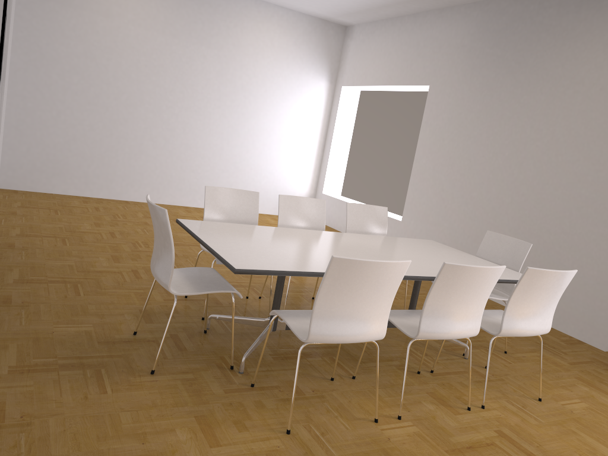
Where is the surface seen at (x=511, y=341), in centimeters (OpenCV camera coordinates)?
(185, 111, 469)

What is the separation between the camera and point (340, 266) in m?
2.48

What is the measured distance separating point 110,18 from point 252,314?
5.52 meters

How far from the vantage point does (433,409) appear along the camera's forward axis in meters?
3.13

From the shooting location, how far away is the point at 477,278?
290 centimetres

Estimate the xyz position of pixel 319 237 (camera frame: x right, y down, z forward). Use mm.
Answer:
(120, 154, 4011)

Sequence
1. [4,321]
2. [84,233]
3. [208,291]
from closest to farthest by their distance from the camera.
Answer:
[208,291]
[4,321]
[84,233]

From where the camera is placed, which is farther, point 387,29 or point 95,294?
point 387,29

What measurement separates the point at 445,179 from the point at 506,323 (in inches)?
152

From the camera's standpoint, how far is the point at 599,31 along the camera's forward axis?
519cm

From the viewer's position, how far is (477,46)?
21.6 ft

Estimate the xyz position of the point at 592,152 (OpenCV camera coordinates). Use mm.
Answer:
(2821, -626, 5142)

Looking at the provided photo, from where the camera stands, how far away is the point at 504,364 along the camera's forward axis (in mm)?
4085

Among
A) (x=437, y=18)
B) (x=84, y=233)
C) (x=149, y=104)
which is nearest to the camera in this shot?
(x=84, y=233)

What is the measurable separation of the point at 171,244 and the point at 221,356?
2.89 feet

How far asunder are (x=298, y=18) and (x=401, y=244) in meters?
5.85

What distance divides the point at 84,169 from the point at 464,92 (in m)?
5.52

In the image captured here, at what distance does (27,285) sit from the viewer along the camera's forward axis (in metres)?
3.93

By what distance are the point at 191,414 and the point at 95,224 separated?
4.25 meters

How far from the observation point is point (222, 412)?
269 centimetres

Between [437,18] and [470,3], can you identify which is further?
[437,18]

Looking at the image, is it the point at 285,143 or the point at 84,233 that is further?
the point at 285,143

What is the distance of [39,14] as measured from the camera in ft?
23.5
